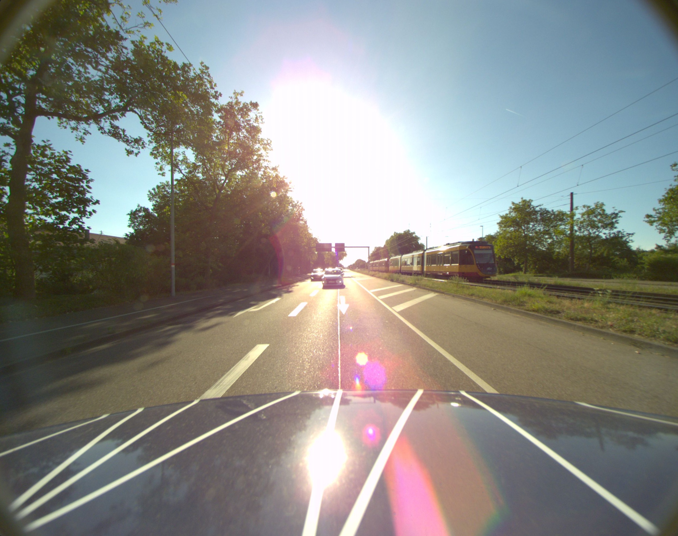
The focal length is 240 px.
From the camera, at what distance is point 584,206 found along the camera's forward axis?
28679mm

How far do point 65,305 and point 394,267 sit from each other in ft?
152

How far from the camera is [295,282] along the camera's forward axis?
27.8m

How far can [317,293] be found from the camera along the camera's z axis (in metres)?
15.3

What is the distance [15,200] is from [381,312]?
11.9 metres

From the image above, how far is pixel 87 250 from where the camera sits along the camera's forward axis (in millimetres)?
8818

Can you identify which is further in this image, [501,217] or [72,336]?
[501,217]

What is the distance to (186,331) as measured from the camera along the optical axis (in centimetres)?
673

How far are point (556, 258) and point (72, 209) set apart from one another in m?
53.9

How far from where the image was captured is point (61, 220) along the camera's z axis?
8.47 metres

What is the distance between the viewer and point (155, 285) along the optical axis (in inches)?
536

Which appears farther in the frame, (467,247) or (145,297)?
(467,247)

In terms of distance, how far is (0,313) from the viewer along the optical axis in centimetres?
655

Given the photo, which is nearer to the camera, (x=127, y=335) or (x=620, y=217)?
(x=127, y=335)

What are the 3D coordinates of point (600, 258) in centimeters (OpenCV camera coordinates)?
(4201, -194, 3848)

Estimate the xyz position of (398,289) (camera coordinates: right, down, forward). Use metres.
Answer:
(4.01, 1.32, 16.39)

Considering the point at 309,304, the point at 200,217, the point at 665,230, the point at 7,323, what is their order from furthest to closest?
1. the point at 665,230
2. the point at 200,217
3. the point at 309,304
4. the point at 7,323

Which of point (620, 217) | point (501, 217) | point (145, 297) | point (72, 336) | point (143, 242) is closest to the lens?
point (72, 336)

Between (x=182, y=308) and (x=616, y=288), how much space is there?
22101mm

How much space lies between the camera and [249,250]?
28.4m

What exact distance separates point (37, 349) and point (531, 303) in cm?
1340

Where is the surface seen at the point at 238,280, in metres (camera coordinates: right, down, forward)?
(-9.77, 0.93, 22.86)

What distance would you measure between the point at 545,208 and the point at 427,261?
26208 millimetres
